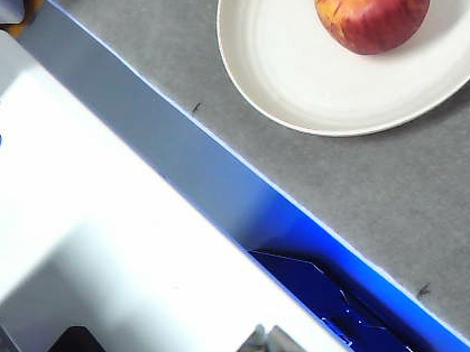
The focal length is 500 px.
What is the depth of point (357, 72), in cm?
35.2
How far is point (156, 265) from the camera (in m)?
0.379
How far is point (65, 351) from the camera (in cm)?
38.7
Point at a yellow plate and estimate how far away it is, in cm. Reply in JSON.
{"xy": [293, 77], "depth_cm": 36.7}
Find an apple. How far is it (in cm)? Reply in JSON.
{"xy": [371, 8], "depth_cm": 30.7}
